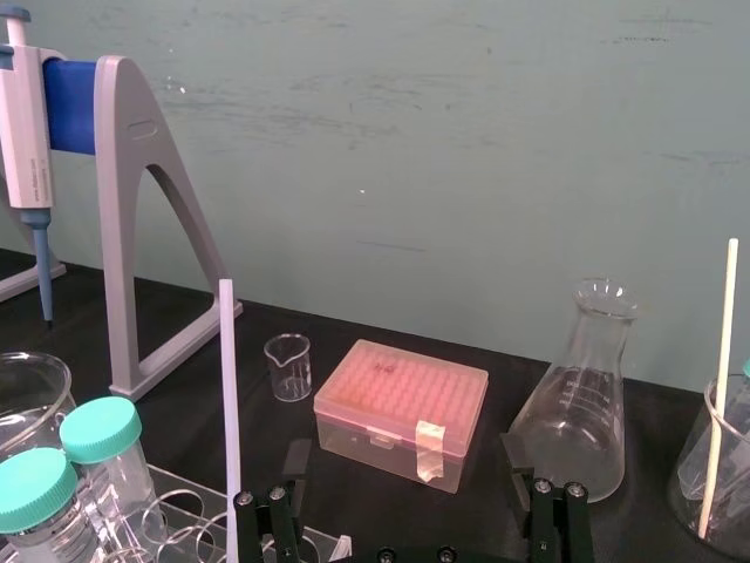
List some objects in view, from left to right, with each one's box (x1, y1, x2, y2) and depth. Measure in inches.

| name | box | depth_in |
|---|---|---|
| bottle with teal cap | [0, 448, 105, 563] | 7.7 |
| small glass beaker | [0, 352, 75, 462] | 11.4 |
| pipette | [0, 5, 53, 326] | 13.7 |
| pipette stand | [0, 176, 66, 303] | 22.0 |
| pipette stand | [45, 56, 229, 400] | 13.3 |
| bottle with teal cap | [60, 396, 166, 558] | 8.6 |
| small glass beaker | [264, 333, 312, 402] | 16.5 |
| pink pipette tip box | [314, 340, 488, 493] | 13.1 |
| glass erlenmeyer flask | [510, 278, 638, 502] | 12.2 |

